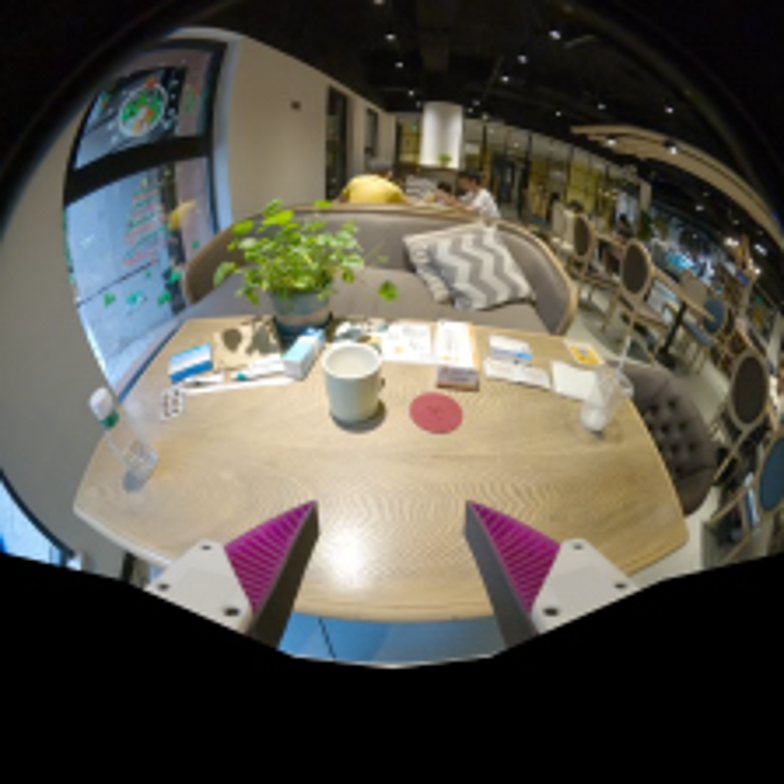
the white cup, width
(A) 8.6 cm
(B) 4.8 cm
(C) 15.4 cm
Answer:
(A)
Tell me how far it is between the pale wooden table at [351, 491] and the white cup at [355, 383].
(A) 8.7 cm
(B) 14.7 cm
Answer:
(B)
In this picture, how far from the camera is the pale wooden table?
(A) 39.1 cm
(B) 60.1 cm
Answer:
(A)
